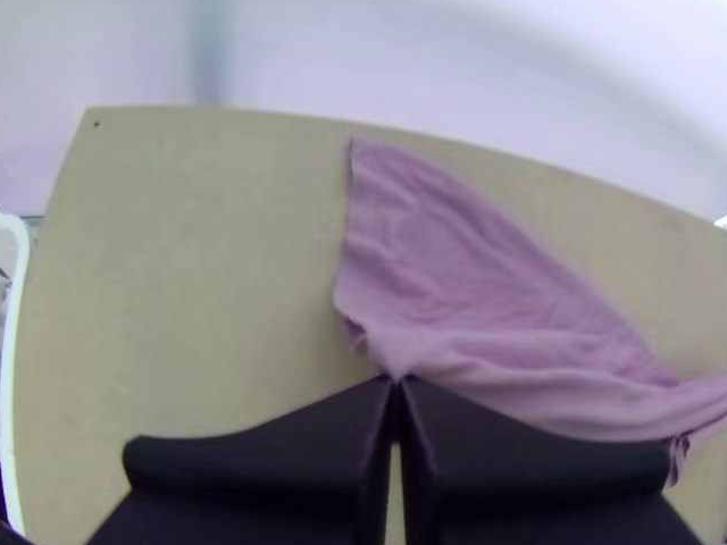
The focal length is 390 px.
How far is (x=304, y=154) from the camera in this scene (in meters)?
0.375

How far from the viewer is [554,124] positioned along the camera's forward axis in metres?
0.512

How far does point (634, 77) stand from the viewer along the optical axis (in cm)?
40.1

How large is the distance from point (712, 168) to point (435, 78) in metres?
0.680

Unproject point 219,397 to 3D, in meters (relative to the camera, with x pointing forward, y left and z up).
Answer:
(0.275, 0.111, -0.095)

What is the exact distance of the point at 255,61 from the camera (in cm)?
40.1

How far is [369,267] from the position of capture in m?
0.343

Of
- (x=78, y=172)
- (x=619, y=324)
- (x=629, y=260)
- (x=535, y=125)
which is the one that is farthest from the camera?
(x=535, y=125)

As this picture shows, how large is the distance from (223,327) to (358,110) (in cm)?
34.0

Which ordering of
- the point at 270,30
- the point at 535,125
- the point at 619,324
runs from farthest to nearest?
the point at 535,125
the point at 619,324
the point at 270,30

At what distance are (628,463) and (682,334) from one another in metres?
0.602

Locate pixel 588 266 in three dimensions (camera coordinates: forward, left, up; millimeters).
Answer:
(424, -275, 9)

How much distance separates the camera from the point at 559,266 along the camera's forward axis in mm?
399

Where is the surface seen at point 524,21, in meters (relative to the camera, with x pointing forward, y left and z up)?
(0.347, -0.174, 0.285)

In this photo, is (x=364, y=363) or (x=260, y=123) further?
(x=260, y=123)

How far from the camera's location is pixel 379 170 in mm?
388

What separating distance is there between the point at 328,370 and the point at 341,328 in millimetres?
37

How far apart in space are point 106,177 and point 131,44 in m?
0.168

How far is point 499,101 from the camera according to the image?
476mm

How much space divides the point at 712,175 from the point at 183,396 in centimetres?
103.0

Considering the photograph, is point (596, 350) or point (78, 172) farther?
point (596, 350)

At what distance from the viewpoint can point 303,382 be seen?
0.971 ft

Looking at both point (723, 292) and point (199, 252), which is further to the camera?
point (723, 292)
